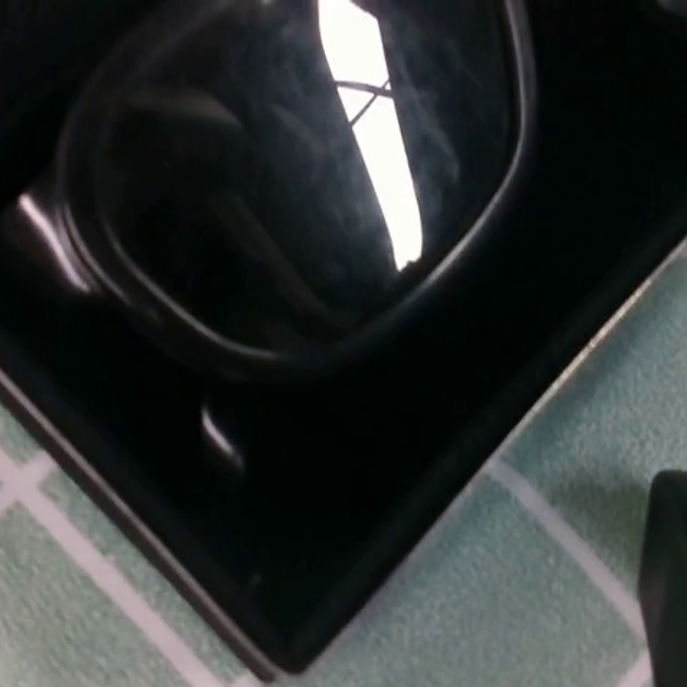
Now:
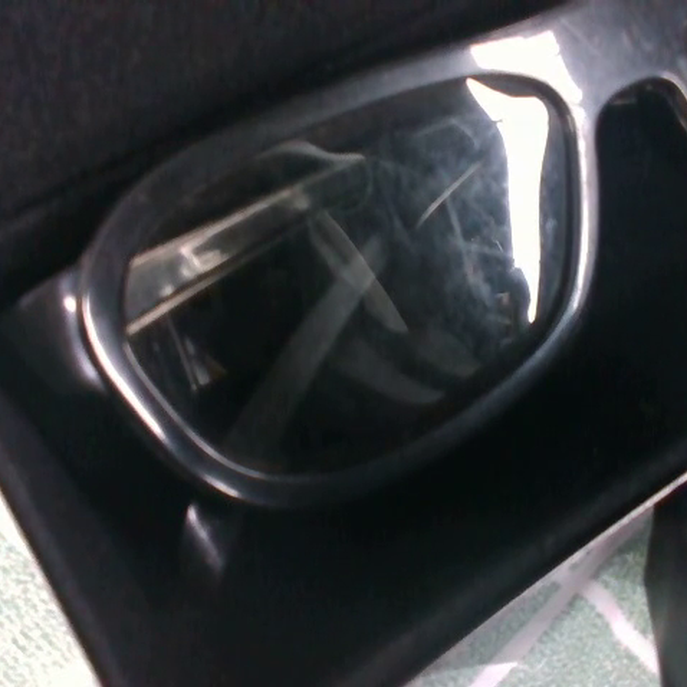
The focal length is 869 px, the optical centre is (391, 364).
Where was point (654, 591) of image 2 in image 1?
on the gripper
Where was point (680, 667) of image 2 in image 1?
on the gripper
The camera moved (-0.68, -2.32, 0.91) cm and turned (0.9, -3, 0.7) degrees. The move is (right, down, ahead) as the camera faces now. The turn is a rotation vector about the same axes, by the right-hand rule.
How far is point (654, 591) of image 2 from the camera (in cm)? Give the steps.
Same point in image 1: it moves with the camera, so can't triangulate
Estimated depth ≈ 11.4 cm
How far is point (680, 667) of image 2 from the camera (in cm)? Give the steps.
Same point in image 1: it moves with the camera, so can't triangulate
Estimated depth ≈ 10.1 cm
